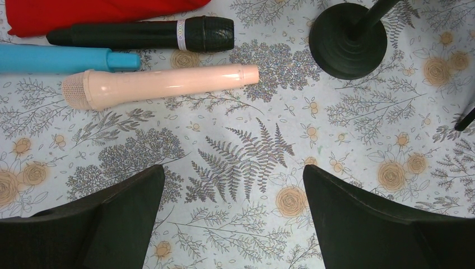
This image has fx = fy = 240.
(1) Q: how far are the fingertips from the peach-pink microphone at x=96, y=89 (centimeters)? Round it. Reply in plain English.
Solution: Straight-line range from the fingertips to the peach-pink microphone at x=96, y=89: 21 centimeters.
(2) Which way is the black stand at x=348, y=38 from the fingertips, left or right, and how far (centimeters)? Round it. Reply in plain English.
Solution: The left/right gap between the gripper fingers and the black stand at x=348, y=38 measures 15 centimeters to the right.
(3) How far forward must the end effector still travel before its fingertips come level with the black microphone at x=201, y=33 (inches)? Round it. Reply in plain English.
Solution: The forward distance from the fingertips along the approach axis to the black microphone at x=201, y=33 is 8 inches.
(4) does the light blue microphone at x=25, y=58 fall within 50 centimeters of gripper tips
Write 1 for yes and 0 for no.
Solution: 1
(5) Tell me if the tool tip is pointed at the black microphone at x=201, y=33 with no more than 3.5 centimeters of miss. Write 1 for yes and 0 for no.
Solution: 0
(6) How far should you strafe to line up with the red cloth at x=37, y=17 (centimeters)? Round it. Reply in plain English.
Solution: The horizontal offset in the image from the tool tip to the red cloth at x=37, y=17 is 25 centimeters to the left.
